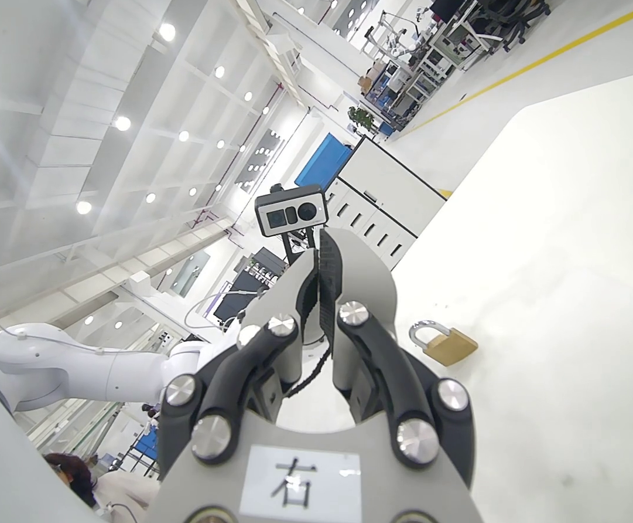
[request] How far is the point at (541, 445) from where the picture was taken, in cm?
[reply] 19.0
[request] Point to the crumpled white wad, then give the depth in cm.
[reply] not in frame
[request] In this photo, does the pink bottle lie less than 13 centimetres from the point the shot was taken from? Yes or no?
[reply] not in the image
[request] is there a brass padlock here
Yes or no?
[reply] yes
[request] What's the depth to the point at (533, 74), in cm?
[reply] 225.0
